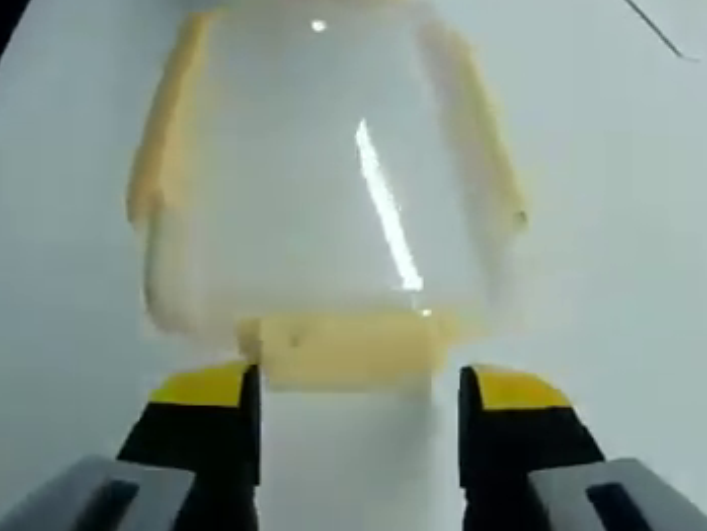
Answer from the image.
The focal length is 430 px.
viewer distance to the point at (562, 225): 18 cm
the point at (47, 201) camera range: 14 cm
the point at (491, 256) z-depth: 17 cm
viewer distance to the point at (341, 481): 13 cm
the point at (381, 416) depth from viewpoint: 14 cm
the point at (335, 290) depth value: 15 cm
